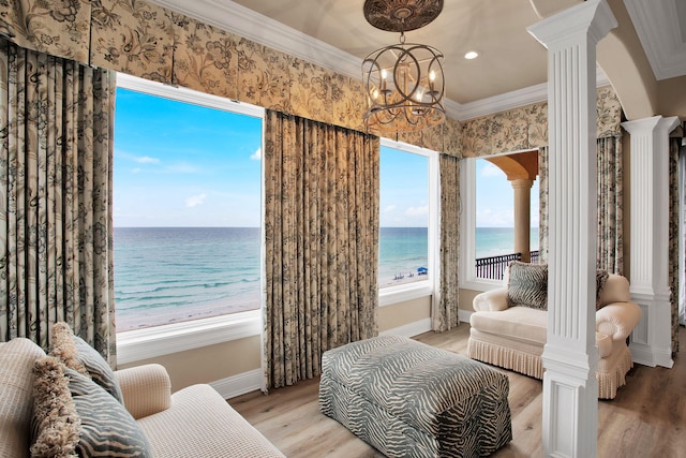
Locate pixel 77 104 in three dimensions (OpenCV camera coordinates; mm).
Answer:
(-1519, -712, 2059)

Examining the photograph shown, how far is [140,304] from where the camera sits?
2602mm

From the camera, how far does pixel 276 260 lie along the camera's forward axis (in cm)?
289

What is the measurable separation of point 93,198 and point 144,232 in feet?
1.79

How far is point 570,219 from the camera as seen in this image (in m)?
1.69

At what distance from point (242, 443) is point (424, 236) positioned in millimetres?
3829

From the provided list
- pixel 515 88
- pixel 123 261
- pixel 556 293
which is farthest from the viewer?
pixel 515 88

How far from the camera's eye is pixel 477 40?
10.1ft

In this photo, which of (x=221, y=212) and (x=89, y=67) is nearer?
(x=89, y=67)

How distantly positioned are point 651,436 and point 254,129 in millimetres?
3591

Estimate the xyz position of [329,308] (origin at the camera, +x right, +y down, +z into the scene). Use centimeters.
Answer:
(-12, 72, 328)

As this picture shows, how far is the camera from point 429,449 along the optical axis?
1814 millimetres

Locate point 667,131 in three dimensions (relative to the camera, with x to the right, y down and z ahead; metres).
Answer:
(3.05, -0.92, 3.38)

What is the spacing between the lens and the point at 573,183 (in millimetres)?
1679

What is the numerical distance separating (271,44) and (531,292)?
3.30 meters

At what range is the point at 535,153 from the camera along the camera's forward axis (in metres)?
5.97

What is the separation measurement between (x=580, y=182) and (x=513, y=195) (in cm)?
477

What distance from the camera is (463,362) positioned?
2.22 meters

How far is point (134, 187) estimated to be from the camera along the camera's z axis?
2.61m

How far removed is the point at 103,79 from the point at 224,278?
5.52 ft

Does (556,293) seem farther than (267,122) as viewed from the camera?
No

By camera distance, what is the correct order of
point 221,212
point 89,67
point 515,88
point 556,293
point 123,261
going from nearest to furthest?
point 556,293 < point 89,67 < point 123,261 < point 221,212 < point 515,88

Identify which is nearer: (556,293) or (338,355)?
(556,293)
